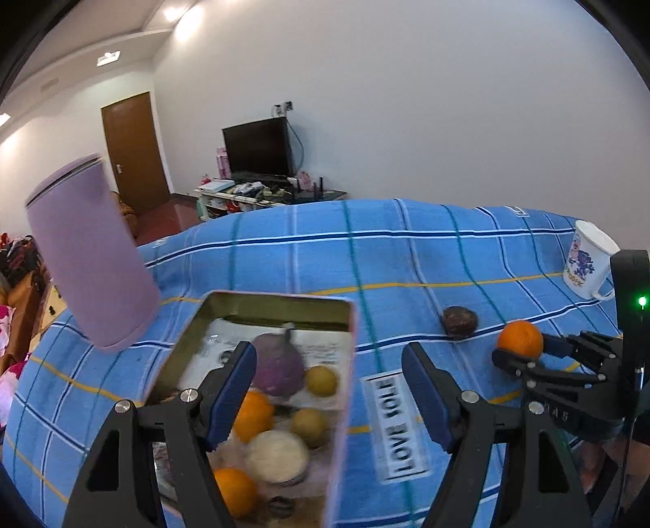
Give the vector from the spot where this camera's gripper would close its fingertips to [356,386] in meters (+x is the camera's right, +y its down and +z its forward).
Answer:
(0.025, 0.055, 0.066)

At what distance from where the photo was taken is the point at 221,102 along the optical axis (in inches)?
69.80

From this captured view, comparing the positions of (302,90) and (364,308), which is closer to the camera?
(364,308)

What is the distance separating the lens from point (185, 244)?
32.8cm

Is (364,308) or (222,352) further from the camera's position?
(364,308)

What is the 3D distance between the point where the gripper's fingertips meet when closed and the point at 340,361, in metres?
0.092

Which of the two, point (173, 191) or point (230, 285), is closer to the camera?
point (230, 285)

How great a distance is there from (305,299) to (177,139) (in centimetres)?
372.4

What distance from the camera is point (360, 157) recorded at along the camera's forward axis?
4.502ft

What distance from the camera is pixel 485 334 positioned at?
219 mm

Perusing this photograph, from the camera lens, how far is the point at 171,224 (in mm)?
2662

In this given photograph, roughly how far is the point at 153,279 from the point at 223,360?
0.723 ft

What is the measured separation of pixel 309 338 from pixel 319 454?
0.114m

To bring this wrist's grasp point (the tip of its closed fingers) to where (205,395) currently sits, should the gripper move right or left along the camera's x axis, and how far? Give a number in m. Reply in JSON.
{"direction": "left", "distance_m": 0.043}

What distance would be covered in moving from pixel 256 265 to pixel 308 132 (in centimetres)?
153.1

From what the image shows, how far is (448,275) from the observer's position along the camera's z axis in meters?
0.297

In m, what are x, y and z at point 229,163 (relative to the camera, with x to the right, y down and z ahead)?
(-0.876, -1.037, 1.939)

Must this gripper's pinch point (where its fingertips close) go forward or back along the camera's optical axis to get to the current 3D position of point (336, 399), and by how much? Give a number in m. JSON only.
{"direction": "forward", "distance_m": 0.055}

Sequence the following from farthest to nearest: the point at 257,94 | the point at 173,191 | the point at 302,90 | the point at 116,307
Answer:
the point at 173,191 → the point at 257,94 → the point at 302,90 → the point at 116,307

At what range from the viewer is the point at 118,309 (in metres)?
0.217

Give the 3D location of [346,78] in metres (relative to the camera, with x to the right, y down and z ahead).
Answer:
(0.110, -1.172, 1.106)

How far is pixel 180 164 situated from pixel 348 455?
3.901m

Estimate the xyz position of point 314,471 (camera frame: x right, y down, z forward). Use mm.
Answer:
(-10, 135, 138)

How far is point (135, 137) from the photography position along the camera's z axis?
2568 mm

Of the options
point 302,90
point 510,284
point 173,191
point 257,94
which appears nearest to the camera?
point 510,284

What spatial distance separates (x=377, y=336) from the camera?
23.4 cm

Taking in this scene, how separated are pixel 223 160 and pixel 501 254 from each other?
2.403m
